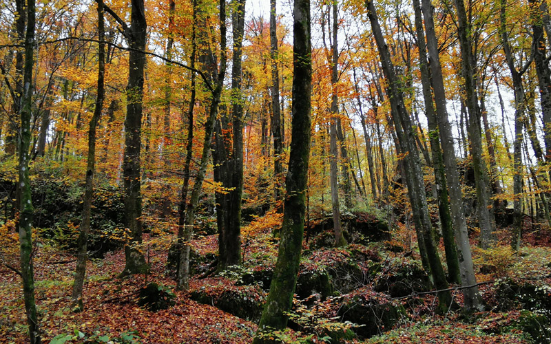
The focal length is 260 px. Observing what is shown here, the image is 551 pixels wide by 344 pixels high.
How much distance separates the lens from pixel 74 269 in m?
9.15

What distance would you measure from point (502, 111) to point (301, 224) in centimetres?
2385

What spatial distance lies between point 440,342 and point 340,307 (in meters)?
2.05

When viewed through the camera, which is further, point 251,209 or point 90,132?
point 251,209

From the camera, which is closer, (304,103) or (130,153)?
(304,103)

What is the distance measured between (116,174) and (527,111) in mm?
23572

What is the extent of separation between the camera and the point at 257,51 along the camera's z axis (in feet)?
44.0

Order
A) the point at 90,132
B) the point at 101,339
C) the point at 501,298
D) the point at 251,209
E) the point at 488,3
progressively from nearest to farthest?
1. the point at 101,339
2. the point at 90,132
3. the point at 501,298
4. the point at 488,3
5. the point at 251,209

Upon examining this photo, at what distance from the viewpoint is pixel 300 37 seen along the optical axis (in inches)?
183

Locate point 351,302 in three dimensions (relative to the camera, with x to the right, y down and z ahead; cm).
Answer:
(206, 354, 705)

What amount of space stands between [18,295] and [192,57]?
7.86m

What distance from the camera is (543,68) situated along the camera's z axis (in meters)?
9.95

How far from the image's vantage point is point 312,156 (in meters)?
13.7

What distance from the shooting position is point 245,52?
40.7 feet

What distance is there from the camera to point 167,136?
7.64 metres

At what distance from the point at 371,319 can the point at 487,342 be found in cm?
268

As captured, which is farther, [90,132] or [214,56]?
[214,56]

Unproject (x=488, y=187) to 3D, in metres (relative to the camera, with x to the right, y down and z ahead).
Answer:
(11.74, 0.85, 14.33)

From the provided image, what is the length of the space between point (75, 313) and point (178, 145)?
5.13m

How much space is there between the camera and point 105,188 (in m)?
12.6

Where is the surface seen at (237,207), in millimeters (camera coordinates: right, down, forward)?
(-1207, 1140, 8367)

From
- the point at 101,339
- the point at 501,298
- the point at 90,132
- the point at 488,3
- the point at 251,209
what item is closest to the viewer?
the point at 101,339

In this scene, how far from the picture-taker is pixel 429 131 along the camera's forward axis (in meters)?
7.51
